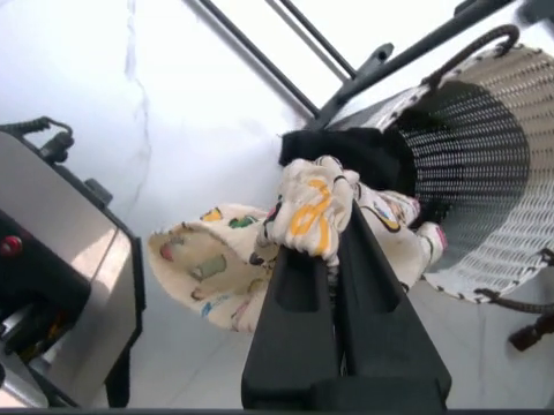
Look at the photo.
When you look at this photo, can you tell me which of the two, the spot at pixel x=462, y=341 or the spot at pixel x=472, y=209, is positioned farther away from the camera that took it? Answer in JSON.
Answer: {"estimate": "spot at pixel x=462, y=341"}
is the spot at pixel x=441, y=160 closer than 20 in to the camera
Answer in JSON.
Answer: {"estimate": false}
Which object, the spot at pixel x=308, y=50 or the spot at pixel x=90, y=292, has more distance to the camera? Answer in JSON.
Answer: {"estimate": "spot at pixel x=308, y=50"}
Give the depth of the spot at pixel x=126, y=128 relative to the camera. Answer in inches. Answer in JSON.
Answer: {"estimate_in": 32.5}
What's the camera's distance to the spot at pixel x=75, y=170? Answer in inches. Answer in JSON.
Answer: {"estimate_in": 31.6}
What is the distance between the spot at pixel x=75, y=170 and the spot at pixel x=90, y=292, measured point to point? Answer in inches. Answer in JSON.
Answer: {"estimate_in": 12.9}
